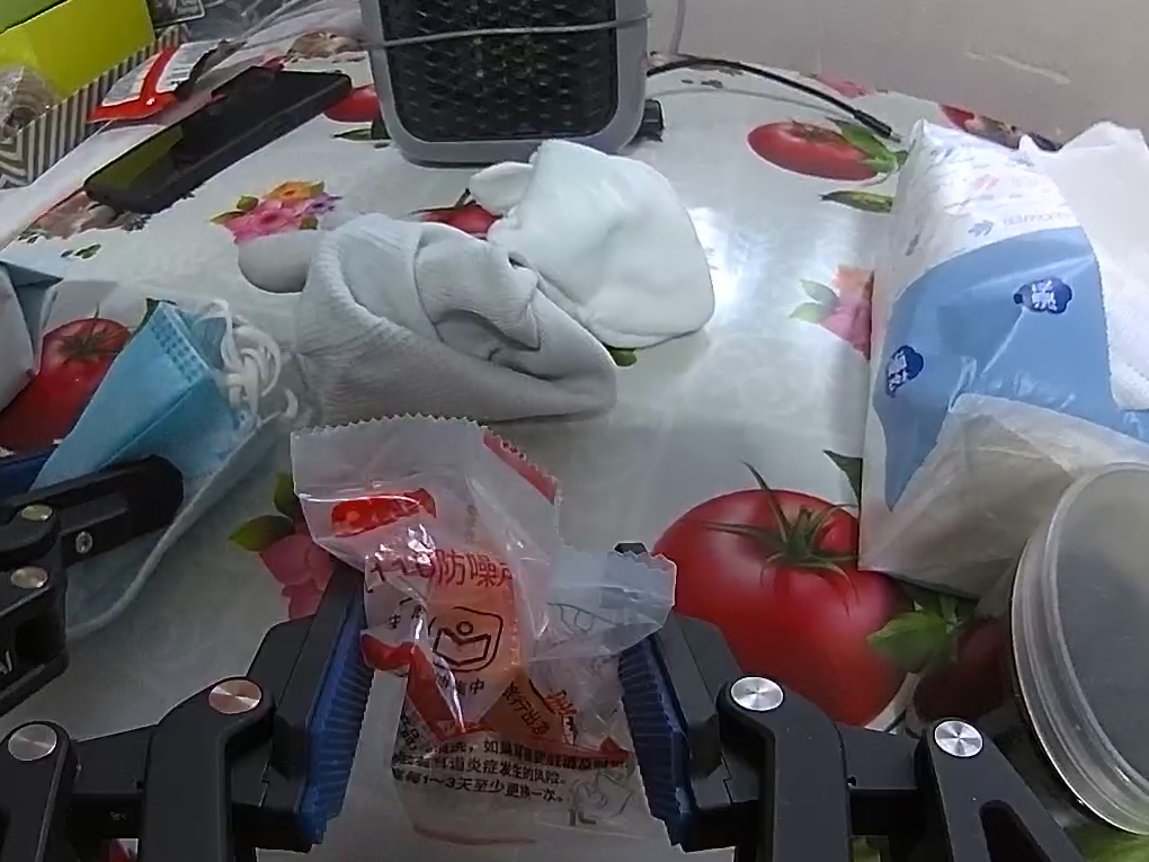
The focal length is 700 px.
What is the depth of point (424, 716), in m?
0.09
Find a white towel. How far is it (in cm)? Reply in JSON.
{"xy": [606, 234], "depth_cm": 18.5}
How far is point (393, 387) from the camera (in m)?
0.16
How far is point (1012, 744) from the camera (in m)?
0.08
